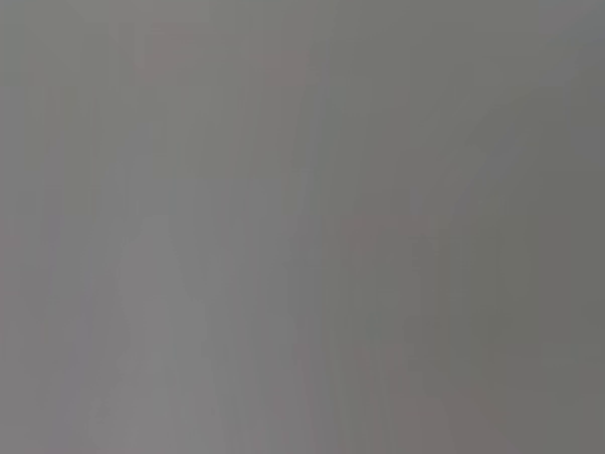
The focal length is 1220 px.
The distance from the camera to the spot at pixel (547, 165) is 44.0 cm.
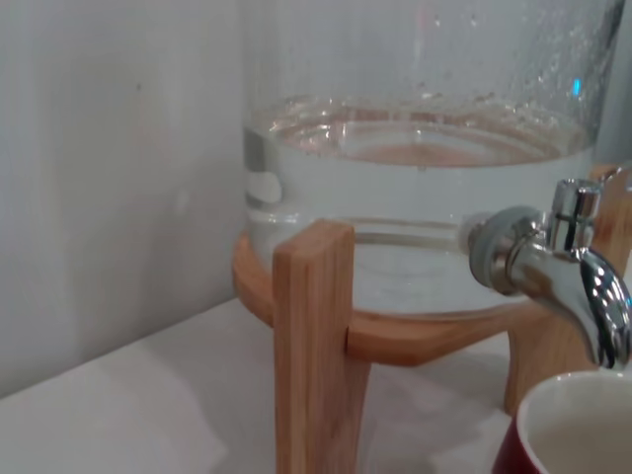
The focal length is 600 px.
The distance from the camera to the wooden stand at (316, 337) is 20.5 cm.
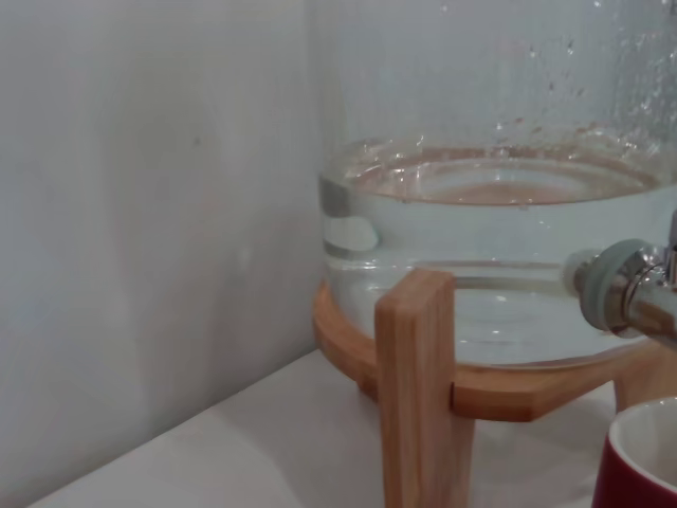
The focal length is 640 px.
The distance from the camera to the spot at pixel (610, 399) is 38.6 cm.
